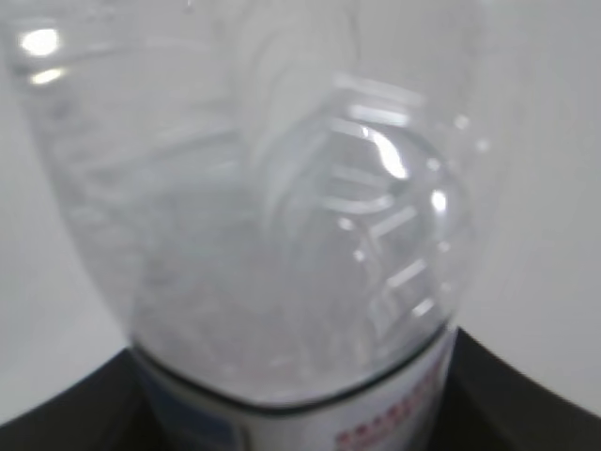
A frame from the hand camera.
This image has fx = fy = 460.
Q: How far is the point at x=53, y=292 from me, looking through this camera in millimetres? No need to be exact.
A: 300
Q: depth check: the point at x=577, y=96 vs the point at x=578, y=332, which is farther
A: point at x=577, y=96
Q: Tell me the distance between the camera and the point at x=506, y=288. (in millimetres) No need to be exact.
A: 303
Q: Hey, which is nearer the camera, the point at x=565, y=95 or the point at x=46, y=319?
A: point at x=46, y=319
